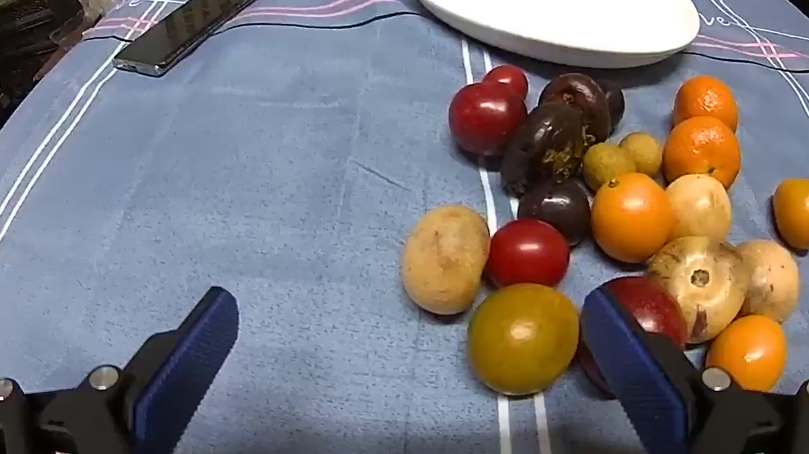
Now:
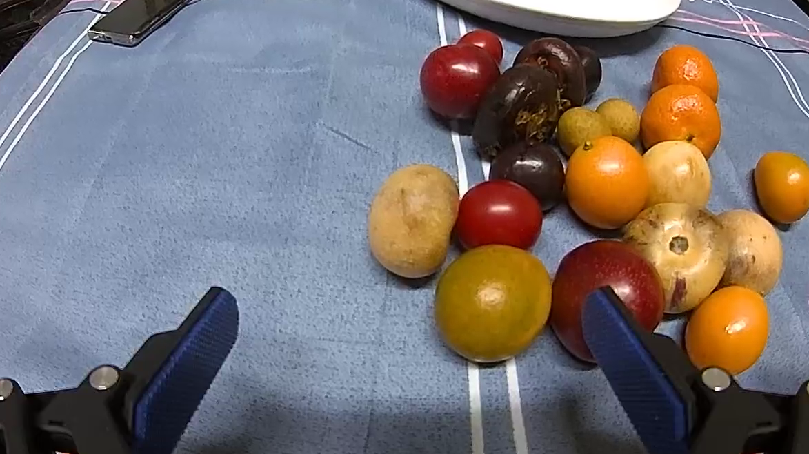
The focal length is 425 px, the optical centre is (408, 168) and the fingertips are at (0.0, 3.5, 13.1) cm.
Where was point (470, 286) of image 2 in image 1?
[501, 323]
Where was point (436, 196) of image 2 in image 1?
[469, 238]
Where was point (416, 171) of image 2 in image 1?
[449, 212]
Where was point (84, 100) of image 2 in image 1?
[110, 130]
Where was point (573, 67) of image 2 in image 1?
[598, 102]
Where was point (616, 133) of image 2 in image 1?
[640, 168]
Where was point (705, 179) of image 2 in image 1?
[726, 211]
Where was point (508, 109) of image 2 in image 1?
[536, 149]
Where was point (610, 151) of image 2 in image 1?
[634, 188]
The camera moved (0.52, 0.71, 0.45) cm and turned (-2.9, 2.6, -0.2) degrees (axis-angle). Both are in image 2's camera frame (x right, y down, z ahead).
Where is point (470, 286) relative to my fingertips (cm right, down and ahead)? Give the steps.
Match in image 1: (501, 323)
Lens distortion: too large to triangulate
Estimated depth ≈ 12.4 cm
Right of the camera ≈ 1.9 cm
Down from the camera ≈ 3.6 cm
From the fingertips = (right, down, depth) - fingertips = (1.9, 3.6, 12.4) - (0.0, 3.5, 13.1) = (1.9, 0.1, -0.7) cm
Between the fingers? yes
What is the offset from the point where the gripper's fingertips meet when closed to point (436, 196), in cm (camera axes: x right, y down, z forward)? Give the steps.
Match in image 1: (469, 238)
Lens distortion: small
Without the rotation = (469, 238) rotated by (2.9, -2.6, 0.2) degrees = (449, 216)
Shift in y = 216 - 196 = 20 px
Pixels from centre = 216 - 168 = 48 px
Depth = (focal length · move down - pixels from centre · move ahead) / shift = (425 · 0.71 - 48 · 0.45) / 20 = (301.75 - 21.6) / 20 = 280.15 / 20 = 14.0 cm
Right of the camera = (x - centre x) · depth / focal length = (436 - 408) · 14.0 / 425 = 0.9 cm
Down from the camera = (y - centre y) · depth / focal length = (196 - 168) · 14.0 / 425 = 0.9 cm
From the fingertips = (right, down, depth) - fingertips = (0.9, 0.9, 14.0) - (0.0, 3.5, 13.1) = (0.9, -2.6, 0.9) cm
Between the fingers? no
